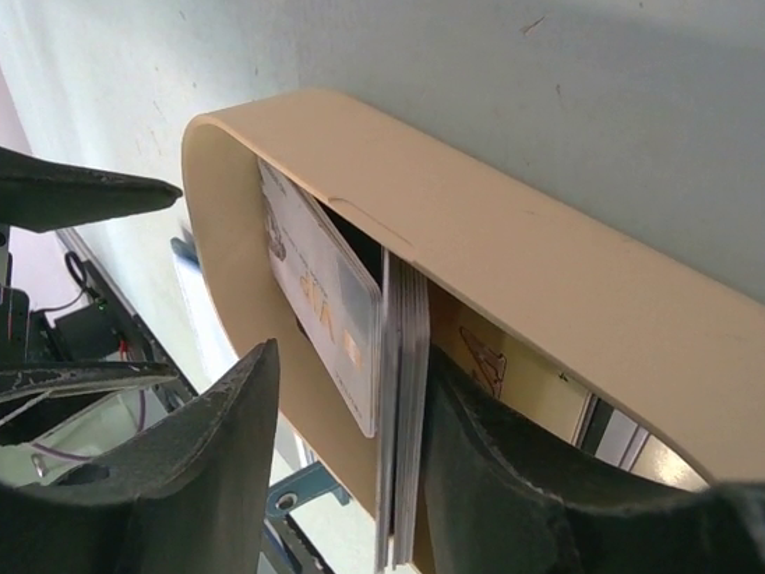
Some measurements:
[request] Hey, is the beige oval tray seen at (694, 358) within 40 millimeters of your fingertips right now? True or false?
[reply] False
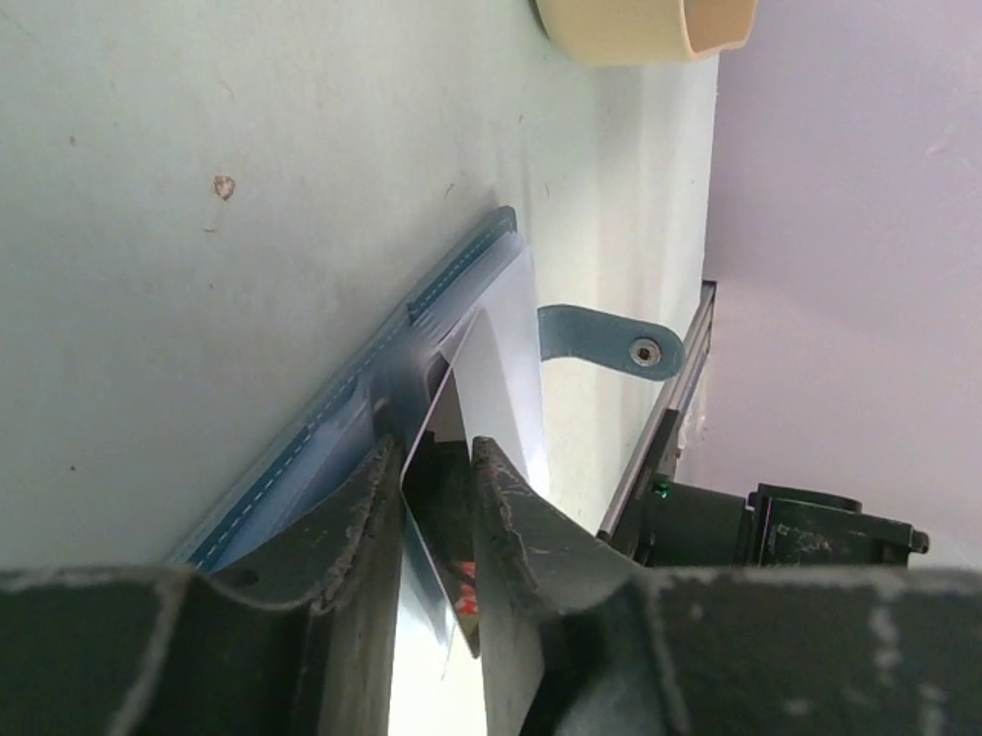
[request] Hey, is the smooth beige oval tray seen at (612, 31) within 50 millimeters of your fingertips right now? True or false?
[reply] False
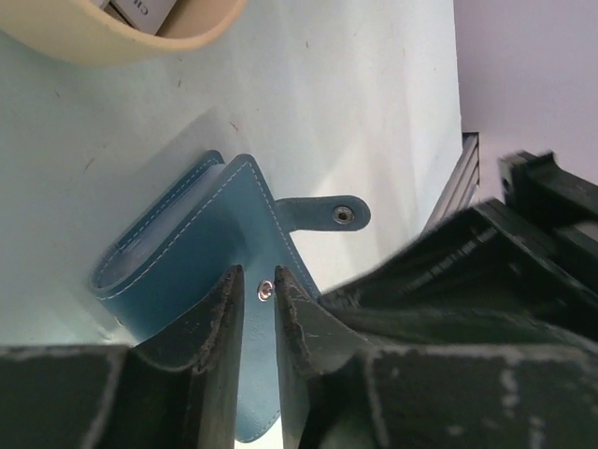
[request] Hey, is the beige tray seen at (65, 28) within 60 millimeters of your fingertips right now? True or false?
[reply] False
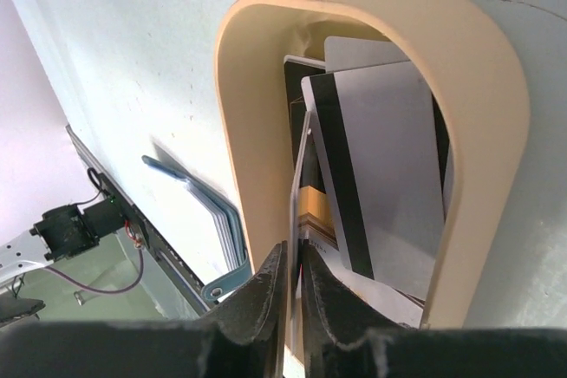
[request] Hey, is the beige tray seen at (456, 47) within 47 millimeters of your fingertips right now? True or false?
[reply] False
